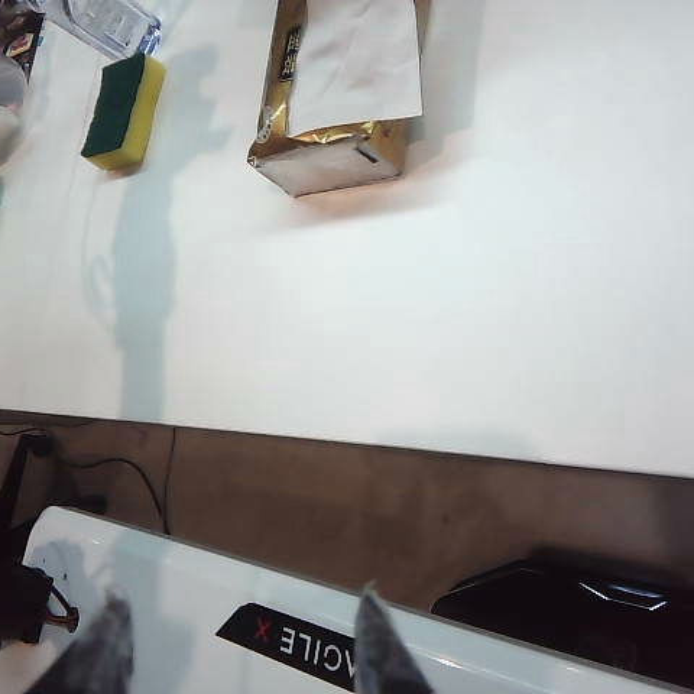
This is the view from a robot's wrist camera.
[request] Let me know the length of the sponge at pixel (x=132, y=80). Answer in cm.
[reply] 11.7 cm
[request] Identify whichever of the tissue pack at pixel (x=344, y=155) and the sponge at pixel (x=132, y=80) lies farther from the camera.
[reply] the sponge
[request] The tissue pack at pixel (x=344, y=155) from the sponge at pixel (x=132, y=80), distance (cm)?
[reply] 33.7 cm
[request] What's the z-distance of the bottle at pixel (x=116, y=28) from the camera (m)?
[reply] 0.668 m
